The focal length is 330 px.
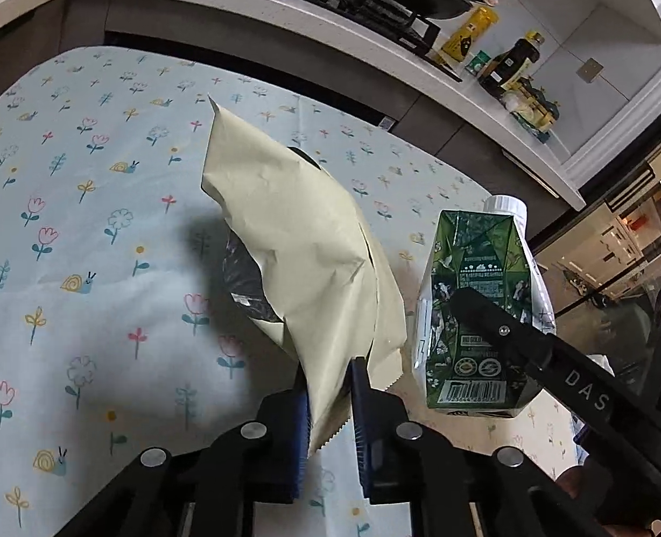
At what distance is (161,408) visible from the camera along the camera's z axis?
0.136 m

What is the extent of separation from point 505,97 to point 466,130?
0.356 m

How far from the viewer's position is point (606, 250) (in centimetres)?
225.7

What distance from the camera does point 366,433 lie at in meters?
0.075

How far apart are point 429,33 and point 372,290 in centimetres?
78.3

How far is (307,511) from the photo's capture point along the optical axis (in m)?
0.137

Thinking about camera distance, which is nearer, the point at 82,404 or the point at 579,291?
the point at 82,404

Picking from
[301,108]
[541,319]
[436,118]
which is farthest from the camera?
[436,118]

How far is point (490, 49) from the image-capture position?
2.891ft

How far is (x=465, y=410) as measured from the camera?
0.466ft

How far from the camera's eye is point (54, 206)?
15.7 centimetres

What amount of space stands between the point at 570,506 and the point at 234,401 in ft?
0.501

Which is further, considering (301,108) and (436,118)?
(436,118)

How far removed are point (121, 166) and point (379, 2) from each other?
0.770 m

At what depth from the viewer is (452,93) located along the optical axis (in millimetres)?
523

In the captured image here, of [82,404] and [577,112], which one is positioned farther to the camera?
[577,112]

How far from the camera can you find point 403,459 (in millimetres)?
68

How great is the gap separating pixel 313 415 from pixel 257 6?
1.777ft

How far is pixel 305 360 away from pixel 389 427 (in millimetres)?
39

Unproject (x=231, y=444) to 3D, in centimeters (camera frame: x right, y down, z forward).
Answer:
(-2.3, 4.1, 6.8)

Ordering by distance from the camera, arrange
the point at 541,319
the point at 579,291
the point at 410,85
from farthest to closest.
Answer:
the point at 579,291, the point at 410,85, the point at 541,319

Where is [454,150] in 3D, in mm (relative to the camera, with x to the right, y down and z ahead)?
(268, -258, 657)

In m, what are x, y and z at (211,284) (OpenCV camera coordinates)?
(-0.069, 0.009, 0.185)
